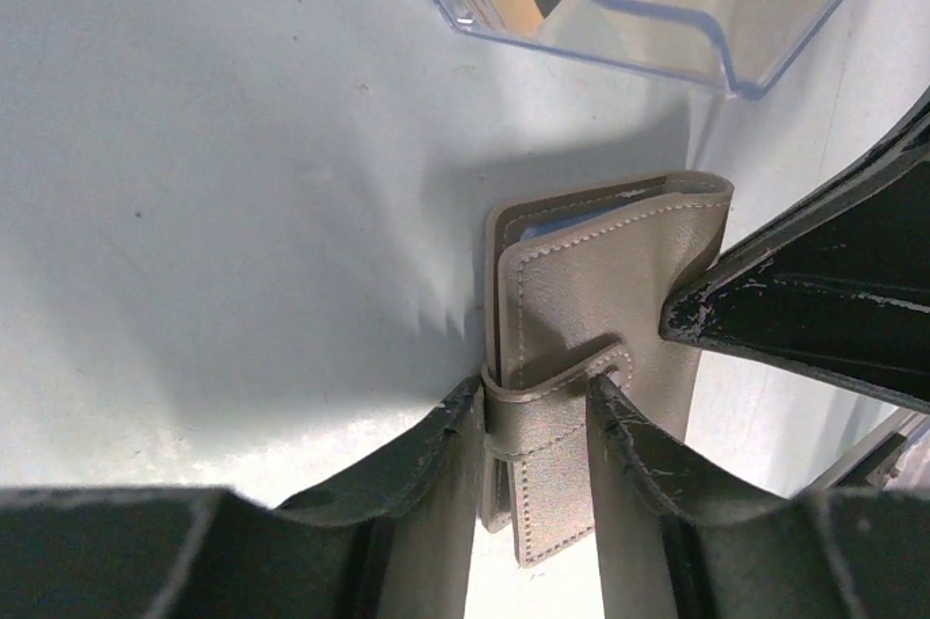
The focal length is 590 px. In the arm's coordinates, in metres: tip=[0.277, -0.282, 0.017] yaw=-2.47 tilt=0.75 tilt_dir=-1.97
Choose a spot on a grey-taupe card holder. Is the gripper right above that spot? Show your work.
Grey-taupe card holder: pixel (591, 251)
Spot straight below the gripper: (532, 388)
Error right in the picture ~ 0.018 m
Error up in the picture ~ 0.033 m
Picture right, in the arm's axes = (cos(yaw), sin(yaw)) = (cos(-2.47), sin(-2.47)) = (-0.783, -0.622)
Picture up, in the arm's axes = (-sin(yaw), cos(yaw)) = (0.622, -0.783)
Move = error right * picture right + error up * picture up = 0.018 * (-0.783, -0.622) + 0.033 * (0.622, -0.783) = (0.006, -0.037) m
New position = tip + move = (0.277, -0.282) + (0.006, -0.037) = (0.283, -0.319) m
Length of the move = sqrt(0.006**2 + (-0.037)**2) = 0.037 m
Lined up (within 0.02 m)? 0.037 >= 0.02, so no
